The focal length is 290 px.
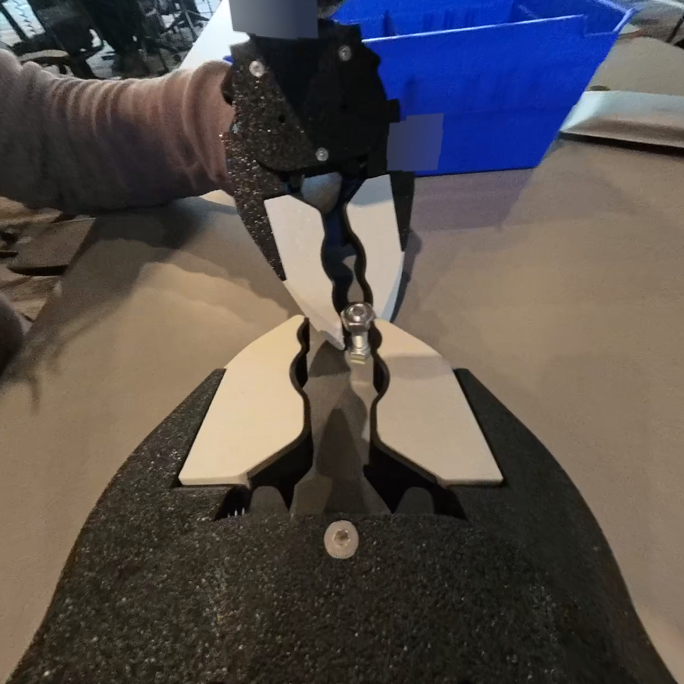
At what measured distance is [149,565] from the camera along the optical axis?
45mm

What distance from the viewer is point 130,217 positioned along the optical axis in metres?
0.287

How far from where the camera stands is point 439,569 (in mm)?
45

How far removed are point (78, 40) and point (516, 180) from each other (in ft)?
13.054

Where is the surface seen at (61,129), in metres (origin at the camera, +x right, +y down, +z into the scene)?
(-0.223, -0.169, 0.228)

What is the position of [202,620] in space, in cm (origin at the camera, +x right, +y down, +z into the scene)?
(-2.0, 3.9, 4.0)

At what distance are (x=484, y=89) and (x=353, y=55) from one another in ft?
0.497

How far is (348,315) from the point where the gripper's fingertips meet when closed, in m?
0.015

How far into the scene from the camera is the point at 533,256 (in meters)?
0.218

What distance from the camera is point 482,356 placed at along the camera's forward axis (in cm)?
17.7

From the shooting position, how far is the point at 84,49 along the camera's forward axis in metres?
2.454

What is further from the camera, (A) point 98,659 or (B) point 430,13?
(B) point 430,13

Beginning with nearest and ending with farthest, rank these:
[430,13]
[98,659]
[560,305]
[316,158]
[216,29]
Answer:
[98,659] → [316,158] → [560,305] → [430,13] → [216,29]

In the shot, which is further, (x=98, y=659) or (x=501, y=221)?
(x=501, y=221)

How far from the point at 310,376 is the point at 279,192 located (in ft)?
0.338

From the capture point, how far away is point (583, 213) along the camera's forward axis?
0.783 feet

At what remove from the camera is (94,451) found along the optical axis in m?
0.162

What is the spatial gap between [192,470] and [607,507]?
175 mm

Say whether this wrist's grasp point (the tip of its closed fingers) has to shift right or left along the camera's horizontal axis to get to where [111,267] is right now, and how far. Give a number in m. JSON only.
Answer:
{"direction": "left", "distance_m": 0.199}

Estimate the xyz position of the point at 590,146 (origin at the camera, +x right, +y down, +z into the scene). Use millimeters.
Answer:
(253, -199, 292)

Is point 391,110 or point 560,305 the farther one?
point 560,305

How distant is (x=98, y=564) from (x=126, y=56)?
4.776 metres

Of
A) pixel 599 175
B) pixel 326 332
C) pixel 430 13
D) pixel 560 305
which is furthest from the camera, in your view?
pixel 430 13

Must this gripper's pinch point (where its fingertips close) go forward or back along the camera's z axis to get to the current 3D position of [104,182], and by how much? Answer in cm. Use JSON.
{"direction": "forward", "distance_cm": 10.8}

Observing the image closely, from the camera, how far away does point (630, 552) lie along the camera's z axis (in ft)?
0.400

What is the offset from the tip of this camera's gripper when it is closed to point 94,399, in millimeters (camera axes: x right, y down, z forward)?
(-154, 46, 37)

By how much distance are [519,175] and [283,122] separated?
24.9 cm
